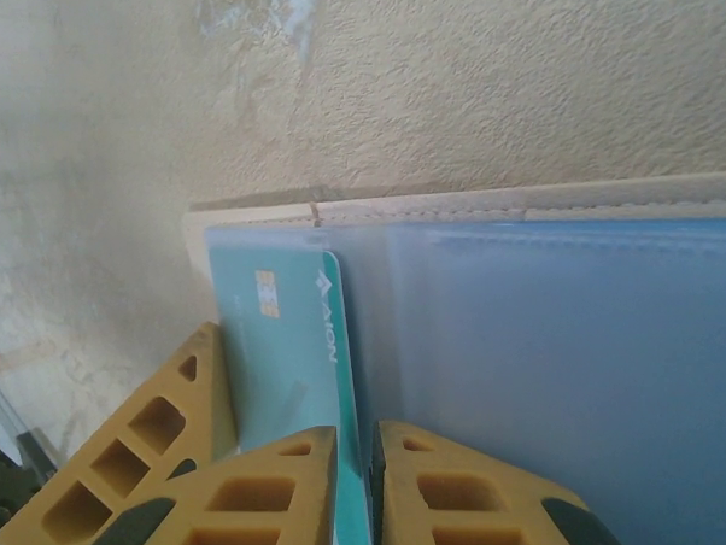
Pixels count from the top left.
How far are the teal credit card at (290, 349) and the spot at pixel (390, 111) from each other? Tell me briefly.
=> Close to 5.9 cm.
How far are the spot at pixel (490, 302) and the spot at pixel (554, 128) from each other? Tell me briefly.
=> Close to 2.8 cm.
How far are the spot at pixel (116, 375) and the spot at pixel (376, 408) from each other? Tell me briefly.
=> Close to 16.9 cm.
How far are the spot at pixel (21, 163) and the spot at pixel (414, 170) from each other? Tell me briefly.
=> Close to 24.3 cm.
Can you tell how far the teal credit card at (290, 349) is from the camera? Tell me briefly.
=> That's 11.3 cm.
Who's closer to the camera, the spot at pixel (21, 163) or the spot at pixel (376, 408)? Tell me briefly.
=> Looks like the spot at pixel (376, 408).
